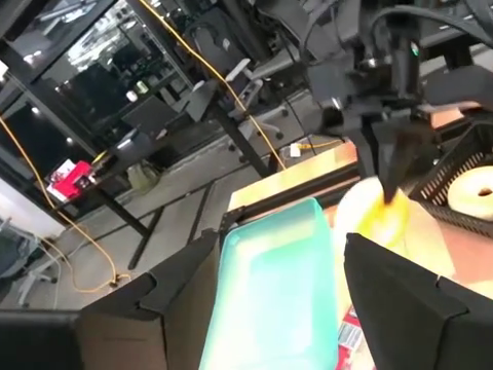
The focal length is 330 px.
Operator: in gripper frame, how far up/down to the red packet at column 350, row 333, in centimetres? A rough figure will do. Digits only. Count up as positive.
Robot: -24
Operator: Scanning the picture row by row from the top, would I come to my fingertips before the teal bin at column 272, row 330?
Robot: yes
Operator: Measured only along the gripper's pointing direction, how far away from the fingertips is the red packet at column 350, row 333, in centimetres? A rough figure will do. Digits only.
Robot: 22
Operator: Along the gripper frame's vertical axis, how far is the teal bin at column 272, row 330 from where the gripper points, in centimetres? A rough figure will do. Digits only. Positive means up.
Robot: -30
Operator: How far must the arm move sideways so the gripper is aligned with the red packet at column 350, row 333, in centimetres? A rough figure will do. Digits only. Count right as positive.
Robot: +11
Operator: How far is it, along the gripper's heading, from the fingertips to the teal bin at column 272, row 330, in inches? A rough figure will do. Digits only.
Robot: 11
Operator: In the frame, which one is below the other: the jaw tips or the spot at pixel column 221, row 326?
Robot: the spot at pixel column 221, row 326
